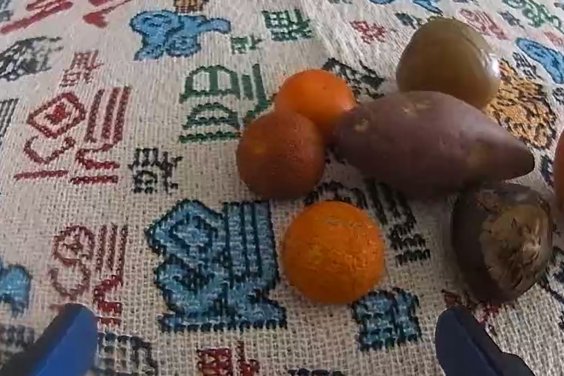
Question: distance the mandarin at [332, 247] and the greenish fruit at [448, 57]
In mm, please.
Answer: Approximately 100 mm.

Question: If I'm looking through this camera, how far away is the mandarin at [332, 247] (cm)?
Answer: The depth is 11.9 cm.

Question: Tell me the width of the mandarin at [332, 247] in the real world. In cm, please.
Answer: roughly 3.1 cm

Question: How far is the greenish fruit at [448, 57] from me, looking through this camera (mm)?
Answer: Somewhere near 158 mm.

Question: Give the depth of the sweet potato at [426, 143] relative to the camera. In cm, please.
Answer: Looks like 13.4 cm.

